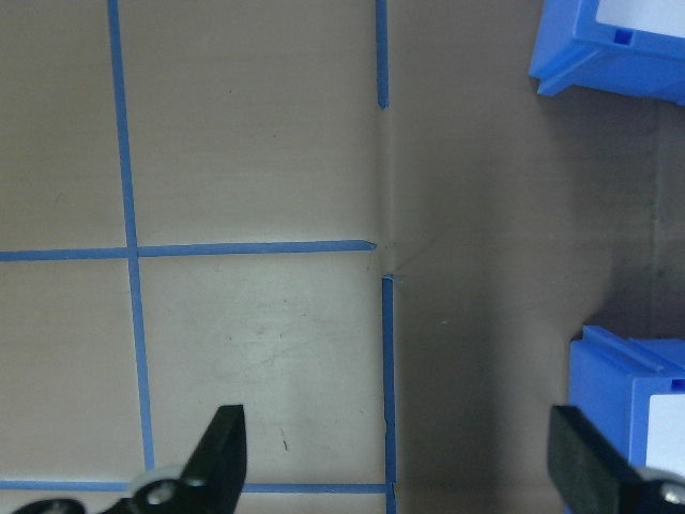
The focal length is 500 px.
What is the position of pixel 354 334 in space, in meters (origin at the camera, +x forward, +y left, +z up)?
(0.470, -0.007, -0.073)

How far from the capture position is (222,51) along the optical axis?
0.449m

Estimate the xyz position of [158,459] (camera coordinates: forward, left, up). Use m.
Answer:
(0.498, 0.189, -0.204)

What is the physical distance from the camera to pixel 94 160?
0.468 m

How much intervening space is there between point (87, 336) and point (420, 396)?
0.331 m

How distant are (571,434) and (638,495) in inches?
0.91

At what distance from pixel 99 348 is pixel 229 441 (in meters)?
0.423

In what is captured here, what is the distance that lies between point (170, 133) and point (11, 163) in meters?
0.161

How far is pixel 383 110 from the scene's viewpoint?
17.53 inches

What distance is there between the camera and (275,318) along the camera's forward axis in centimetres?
47.3

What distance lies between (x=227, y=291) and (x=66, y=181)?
18.6 centimetres

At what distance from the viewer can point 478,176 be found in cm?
44.6

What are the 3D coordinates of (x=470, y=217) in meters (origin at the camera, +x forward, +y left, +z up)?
(0.451, -0.112, 0.036)

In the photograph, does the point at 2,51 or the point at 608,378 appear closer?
the point at 608,378

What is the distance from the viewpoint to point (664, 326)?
1.476 feet

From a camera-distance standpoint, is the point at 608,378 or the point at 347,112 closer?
the point at 608,378

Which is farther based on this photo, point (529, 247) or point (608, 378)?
point (529, 247)

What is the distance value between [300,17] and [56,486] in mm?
524

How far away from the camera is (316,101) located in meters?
0.448

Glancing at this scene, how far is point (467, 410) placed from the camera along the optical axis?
0.471m

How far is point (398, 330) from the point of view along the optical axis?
18.38 inches
